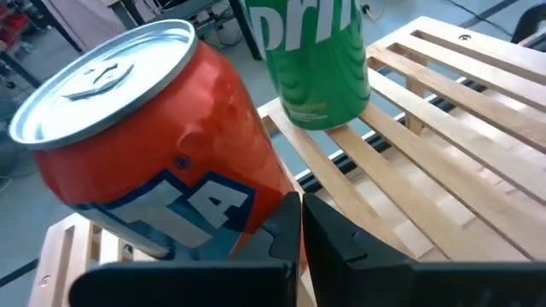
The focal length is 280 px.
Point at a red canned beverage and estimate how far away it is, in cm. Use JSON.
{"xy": [139, 127], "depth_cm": 7.4}
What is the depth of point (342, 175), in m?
0.177
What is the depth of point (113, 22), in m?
3.681
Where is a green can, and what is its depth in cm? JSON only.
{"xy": [308, 35], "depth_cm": 14.5}
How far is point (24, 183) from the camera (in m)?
2.352
